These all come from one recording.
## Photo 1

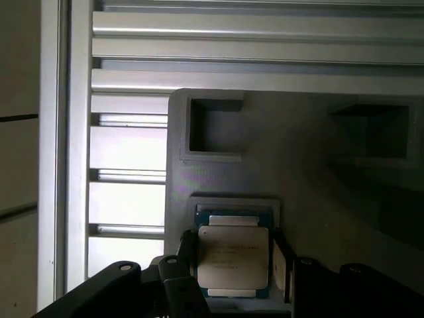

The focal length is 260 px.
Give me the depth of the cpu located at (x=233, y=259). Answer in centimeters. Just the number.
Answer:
15.4
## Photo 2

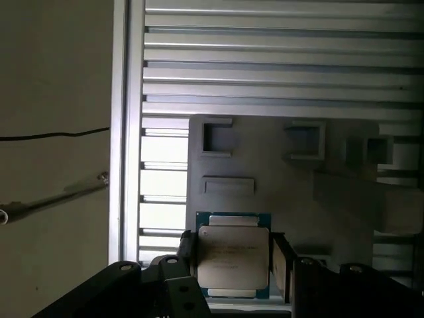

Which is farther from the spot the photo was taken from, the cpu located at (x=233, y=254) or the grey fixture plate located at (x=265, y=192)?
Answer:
grey fixture plate
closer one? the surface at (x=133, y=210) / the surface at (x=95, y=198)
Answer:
surface at (x=133, y=210)
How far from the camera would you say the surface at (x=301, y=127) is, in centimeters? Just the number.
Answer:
27.6
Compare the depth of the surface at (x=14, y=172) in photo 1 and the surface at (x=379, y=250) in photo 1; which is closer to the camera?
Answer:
surface at (x=379, y=250) in photo 1
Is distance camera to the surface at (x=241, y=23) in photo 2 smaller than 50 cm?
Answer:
yes
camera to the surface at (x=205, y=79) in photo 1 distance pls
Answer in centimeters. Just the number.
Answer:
18.1
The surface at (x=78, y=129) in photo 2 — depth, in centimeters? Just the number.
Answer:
112.8
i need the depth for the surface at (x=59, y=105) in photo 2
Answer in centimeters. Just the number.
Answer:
112.4
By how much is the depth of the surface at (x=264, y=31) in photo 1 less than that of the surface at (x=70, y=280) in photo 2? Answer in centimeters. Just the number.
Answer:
98.4
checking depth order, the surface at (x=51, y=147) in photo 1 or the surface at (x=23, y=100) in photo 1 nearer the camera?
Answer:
surface at (x=51, y=147) in photo 1
